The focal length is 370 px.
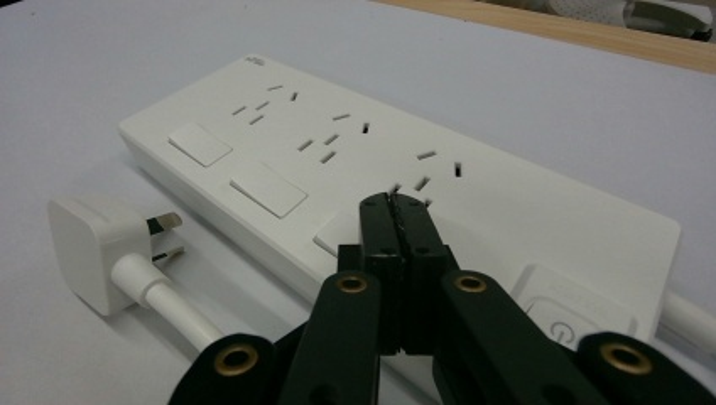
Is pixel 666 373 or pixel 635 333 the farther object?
pixel 635 333

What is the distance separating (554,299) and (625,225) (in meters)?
0.041

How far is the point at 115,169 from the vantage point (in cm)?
18.6

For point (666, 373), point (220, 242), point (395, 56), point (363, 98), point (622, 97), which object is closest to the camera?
point (666, 373)

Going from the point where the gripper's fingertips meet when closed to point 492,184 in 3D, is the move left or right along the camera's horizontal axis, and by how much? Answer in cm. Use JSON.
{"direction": "right", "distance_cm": 3.9}

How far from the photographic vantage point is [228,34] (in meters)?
0.289

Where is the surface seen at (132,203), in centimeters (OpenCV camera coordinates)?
(-10.4, 0.1, 17.0)

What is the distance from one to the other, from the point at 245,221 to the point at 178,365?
51 millimetres

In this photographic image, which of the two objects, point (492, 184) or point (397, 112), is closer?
point (492, 184)

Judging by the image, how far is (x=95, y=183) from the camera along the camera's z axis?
18.0 cm

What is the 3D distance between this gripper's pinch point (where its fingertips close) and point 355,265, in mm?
31

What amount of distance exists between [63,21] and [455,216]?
1.318 ft

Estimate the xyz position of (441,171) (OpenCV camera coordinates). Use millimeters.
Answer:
(31, -11, 136)

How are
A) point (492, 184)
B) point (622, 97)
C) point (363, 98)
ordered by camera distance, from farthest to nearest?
1. point (622, 97)
2. point (363, 98)
3. point (492, 184)

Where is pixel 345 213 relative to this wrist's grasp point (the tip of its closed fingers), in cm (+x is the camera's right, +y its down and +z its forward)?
(-1.3, -0.3, 1.3)

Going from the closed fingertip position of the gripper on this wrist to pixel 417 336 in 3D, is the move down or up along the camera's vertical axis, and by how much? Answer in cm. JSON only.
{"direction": "down", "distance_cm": 2.2}

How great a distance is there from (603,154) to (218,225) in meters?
0.179

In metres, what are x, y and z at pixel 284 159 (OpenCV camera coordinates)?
(-0.029, -0.017, 0.146)

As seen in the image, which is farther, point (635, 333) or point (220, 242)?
point (220, 242)

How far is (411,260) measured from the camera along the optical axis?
2.99 inches

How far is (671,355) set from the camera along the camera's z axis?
0.112 m

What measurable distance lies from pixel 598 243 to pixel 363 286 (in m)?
0.084

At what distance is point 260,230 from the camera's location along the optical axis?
4.86 inches

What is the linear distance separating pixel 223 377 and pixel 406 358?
0.048 metres

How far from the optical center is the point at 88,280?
121 millimetres

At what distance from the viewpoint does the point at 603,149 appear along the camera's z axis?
17.7 centimetres

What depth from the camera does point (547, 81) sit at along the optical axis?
0.717 ft
